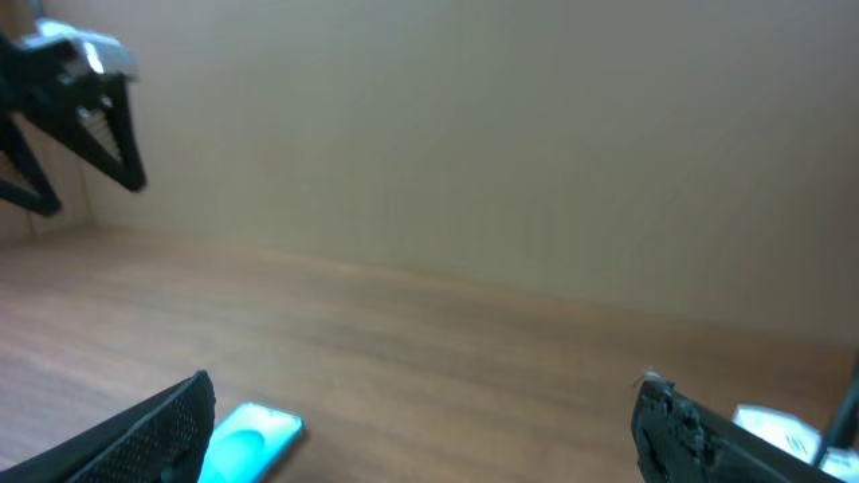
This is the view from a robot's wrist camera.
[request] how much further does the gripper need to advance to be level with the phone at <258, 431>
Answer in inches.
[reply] 7.5 in
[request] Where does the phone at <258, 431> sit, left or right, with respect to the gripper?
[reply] Left
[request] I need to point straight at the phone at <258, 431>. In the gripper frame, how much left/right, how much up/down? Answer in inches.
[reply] Left: 5.5 in; down: 8.8 in
